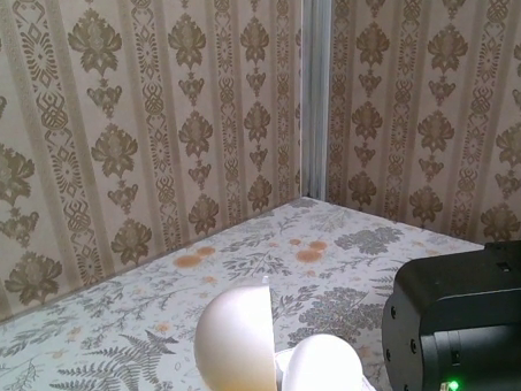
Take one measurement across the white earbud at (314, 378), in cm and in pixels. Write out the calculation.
Actual size ≈ 1.5 cm
Edges: (282, 378), (361, 378)
Size in the image = 361 - 282 = 79 px
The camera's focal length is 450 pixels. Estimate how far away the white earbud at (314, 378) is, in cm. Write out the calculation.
Distance from the camera = focal length · actual size / size in the image = 450 · 1.5 / 79 = 8.5 cm
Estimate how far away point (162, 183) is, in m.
0.691
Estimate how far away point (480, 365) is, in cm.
19.6
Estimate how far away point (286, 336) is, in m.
0.512
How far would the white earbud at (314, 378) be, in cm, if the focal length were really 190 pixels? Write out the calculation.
Distance from the camera = focal length · actual size / size in the image = 190 · 1.5 / 79 = 3.6 cm
